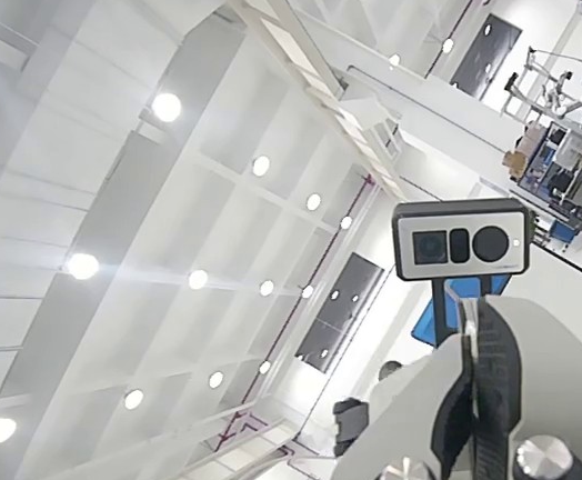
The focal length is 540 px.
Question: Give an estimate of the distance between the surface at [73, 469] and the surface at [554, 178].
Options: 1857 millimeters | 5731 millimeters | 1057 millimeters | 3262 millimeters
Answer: 5731 millimeters

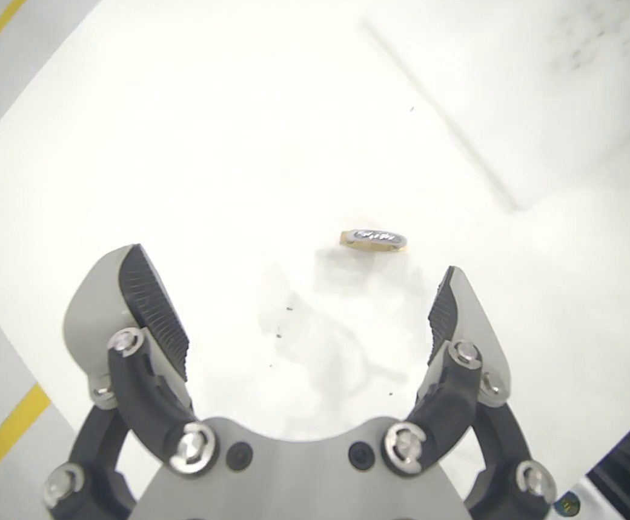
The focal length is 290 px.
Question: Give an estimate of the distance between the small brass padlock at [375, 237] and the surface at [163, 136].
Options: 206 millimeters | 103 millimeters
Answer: 206 millimeters

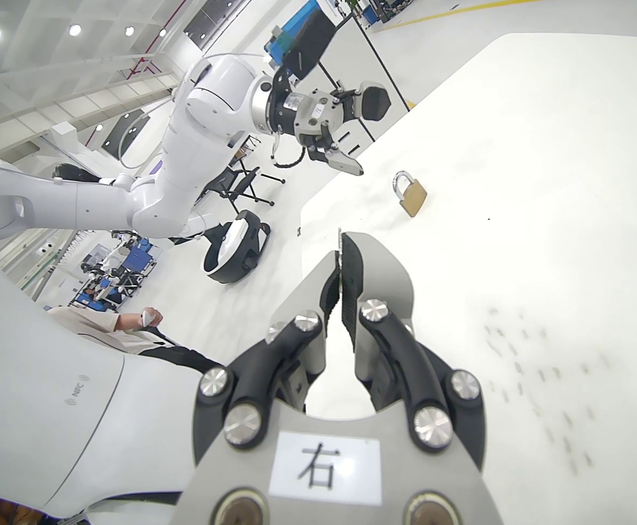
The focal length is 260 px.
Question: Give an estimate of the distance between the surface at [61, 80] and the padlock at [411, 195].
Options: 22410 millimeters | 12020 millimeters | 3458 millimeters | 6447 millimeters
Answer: 6447 millimeters

